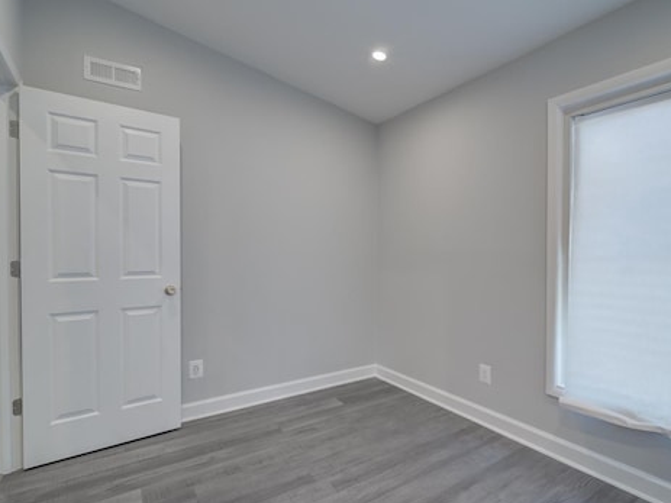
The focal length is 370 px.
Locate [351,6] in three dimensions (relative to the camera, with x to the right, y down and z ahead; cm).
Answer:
(11, -144, 218)

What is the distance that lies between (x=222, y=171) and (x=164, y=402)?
5.43 feet

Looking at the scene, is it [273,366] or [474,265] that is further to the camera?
[273,366]

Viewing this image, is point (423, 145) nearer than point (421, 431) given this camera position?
No

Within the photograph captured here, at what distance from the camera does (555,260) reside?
2.04 metres

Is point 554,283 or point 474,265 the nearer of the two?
point 554,283

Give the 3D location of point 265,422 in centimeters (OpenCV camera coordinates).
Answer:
(-47, 122, 266)

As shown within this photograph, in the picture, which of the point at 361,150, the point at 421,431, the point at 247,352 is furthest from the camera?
the point at 361,150

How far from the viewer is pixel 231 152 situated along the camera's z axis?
9.56ft

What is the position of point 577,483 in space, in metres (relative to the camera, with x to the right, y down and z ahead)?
(1.28, 1.22, 1.80)

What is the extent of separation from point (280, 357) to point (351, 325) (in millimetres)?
728

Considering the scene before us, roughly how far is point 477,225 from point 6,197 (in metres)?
2.83

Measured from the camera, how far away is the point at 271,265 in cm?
308

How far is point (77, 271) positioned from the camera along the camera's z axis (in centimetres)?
234

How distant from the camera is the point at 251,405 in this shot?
296cm

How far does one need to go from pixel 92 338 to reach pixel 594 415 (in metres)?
2.90

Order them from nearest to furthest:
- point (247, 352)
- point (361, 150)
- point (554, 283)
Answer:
point (554, 283)
point (247, 352)
point (361, 150)

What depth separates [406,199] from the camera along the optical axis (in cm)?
325

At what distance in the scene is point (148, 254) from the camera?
8.29ft

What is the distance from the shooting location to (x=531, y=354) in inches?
86.5

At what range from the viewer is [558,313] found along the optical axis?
6.72ft

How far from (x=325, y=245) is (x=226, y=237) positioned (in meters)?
0.85

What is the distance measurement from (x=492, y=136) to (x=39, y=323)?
3.00m
